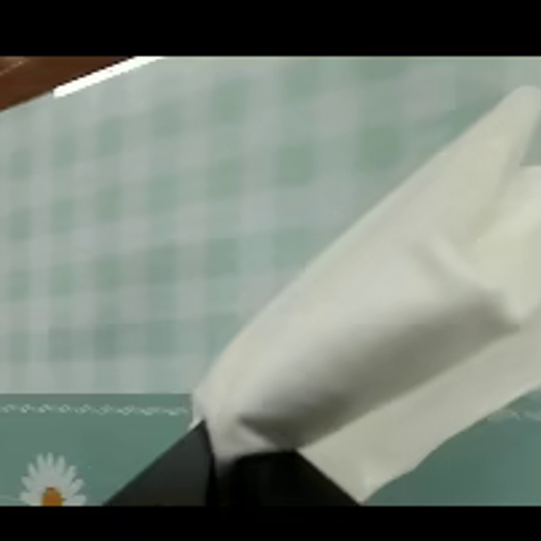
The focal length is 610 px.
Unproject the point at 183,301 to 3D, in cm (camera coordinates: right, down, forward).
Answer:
(-9.4, 3.3, 65.5)

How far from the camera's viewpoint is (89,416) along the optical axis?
0.719 meters

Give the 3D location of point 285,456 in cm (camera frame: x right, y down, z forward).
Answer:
(0.4, 4.8, 15.5)

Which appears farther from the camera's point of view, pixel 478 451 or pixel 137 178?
pixel 137 178

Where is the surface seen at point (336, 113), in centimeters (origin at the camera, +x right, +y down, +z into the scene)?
(5.9, -14.3, 58.2)

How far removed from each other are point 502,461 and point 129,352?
15.97 inches

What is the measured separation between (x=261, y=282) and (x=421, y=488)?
23.8 cm

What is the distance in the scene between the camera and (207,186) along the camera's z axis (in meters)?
0.647

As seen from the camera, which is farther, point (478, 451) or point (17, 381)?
point (17, 381)

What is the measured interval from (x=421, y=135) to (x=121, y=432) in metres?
0.451

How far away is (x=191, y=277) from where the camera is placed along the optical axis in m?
0.651

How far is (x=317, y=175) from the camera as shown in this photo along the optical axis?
23.03 inches

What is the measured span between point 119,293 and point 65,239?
0.108 metres

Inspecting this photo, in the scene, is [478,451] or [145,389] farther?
[145,389]

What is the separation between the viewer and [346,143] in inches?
22.58

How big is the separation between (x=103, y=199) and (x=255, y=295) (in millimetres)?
240

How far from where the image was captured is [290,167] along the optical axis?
0.600 m

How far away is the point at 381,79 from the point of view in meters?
0.565

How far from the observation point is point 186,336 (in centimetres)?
65.1

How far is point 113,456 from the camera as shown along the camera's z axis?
69.4 centimetres

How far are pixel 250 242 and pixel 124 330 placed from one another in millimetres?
197
